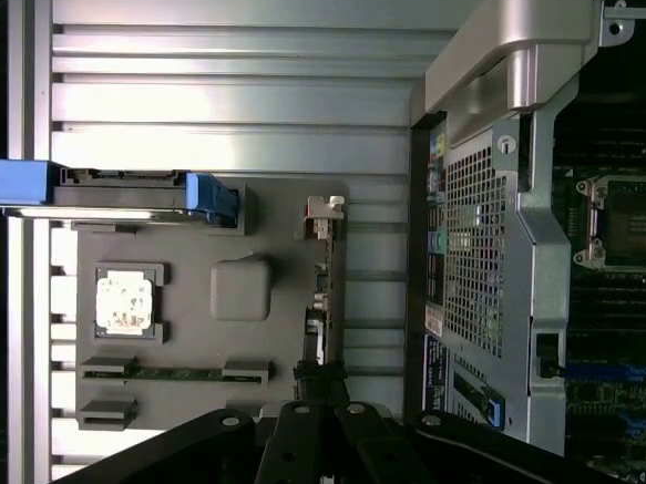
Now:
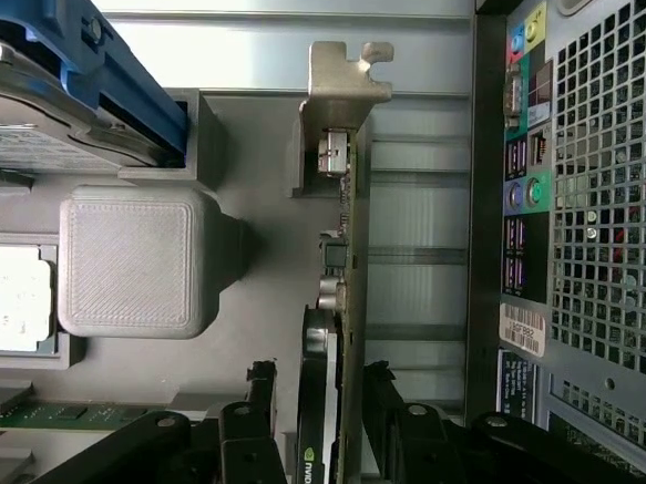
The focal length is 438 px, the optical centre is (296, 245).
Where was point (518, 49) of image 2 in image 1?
[434, 153]
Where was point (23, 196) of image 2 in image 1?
[130, 238]
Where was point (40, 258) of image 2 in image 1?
[144, 278]
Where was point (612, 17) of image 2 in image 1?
[463, 160]
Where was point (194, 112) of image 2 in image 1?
[242, 195]
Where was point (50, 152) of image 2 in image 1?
[168, 225]
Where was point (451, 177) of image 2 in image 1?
[398, 226]
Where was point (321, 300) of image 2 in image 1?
[315, 304]
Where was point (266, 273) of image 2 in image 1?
[282, 286]
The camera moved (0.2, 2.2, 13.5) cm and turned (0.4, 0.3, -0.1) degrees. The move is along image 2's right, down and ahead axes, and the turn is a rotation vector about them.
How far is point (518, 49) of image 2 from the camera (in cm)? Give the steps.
Same point in image 1: (434, 153)
Lens distortion: small
Corrected for the turn = (434, 153) rotated by (-0.4, -0.3, 0.1) degrees = (431, 157)
Shift in y = 157 − 49 = 108 px
Pixels from centre = 157 − 245 = -88 px
Depth = (focal length × move down − pixels from centre × move ahead) ÷ shift = (438 × 2.2 − (-88) × 13.5) ÷ 108 = (963.6 − (-1188)) ÷ 108 = 2151.6 ÷ 108 = 19.9 cm
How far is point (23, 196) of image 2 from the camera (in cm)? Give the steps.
Same point in image 1: (130, 238)
Lens distortion: small
Corrected for the turn = (130, 238) rotated by (-0.4, -0.3, 0.1) degrees = (127, 241)
Shift in x = 127 − 23 = 104 px
Pixels from centre = 127 − 296 = -169 px
Depth = (focal length × move right − pixels from centre × move ahead) ÷ shift = (438 × 0.2 − (-169) × 13.5) ÷ 104 = (87.6 − (-2281.5)) ÷ 104 = 2369.1 ÷ 104 = 22.8 cm
